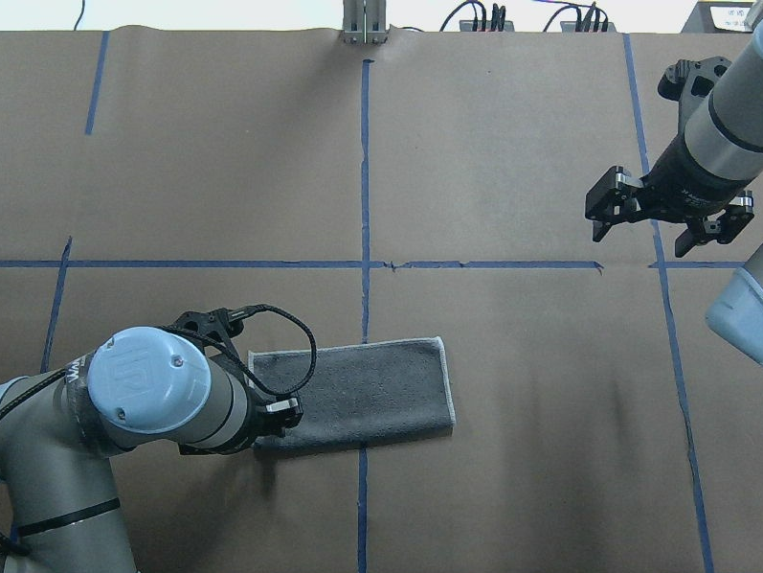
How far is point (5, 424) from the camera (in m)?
0.496
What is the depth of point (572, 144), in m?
0.973
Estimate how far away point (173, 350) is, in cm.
48.1
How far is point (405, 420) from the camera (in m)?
0.805
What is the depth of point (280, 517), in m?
0.782
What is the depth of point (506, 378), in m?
0.839
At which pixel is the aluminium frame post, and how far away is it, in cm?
(364, 21), 99.0 cm
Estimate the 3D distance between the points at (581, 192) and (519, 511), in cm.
45.2
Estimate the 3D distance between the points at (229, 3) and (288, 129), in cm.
40.1
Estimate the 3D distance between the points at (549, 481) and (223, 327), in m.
0.421
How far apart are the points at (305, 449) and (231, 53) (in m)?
0.627
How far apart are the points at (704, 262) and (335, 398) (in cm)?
52.9
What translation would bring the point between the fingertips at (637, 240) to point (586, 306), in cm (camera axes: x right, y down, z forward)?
-1.0, 6.3, 14.9
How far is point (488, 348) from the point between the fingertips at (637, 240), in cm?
22.2
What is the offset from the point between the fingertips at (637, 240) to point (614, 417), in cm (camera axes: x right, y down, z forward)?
0.7, 20.3, 9.3
